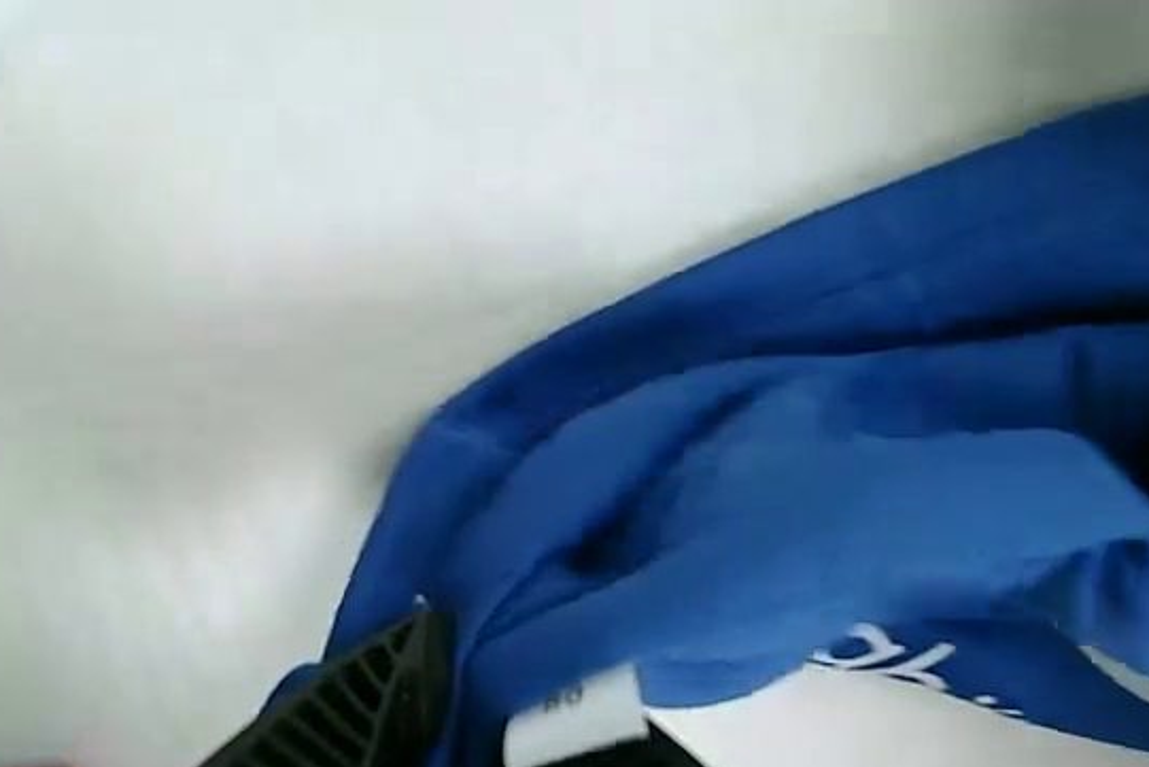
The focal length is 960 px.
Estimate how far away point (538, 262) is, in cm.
16.0
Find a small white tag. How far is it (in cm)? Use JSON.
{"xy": [595, 712], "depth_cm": 10.6}
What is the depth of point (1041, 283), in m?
0.15
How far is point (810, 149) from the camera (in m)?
0.15
